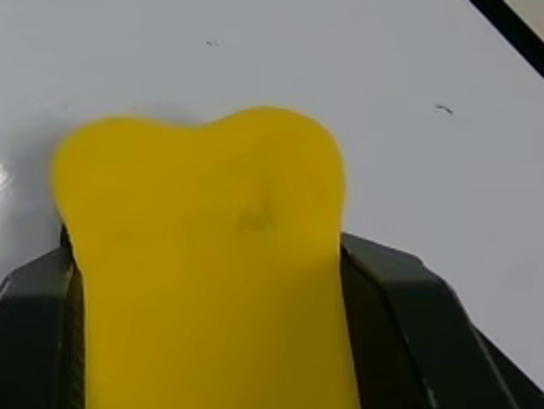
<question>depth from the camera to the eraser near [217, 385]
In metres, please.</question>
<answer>The depth of the eraser near [217, 385] is 0.083 metres.</answer>
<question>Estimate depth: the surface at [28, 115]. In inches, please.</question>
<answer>Relative to the camera, the surface at [28, 115] sits at a depth of 4.4 inches.</answer>
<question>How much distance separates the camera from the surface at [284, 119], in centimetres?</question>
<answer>The range from the camera to the surface at [284, 119] is 10.0 centimetres.</answer>
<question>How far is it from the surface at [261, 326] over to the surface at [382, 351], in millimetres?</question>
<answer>The segment joining the surface at [261, 326] and the surface at [382, 351] has a length of 13 millimetres.</answer>
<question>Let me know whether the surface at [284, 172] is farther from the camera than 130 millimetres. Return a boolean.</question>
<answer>False</answer>
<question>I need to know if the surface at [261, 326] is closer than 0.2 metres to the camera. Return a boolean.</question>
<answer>True</answer>
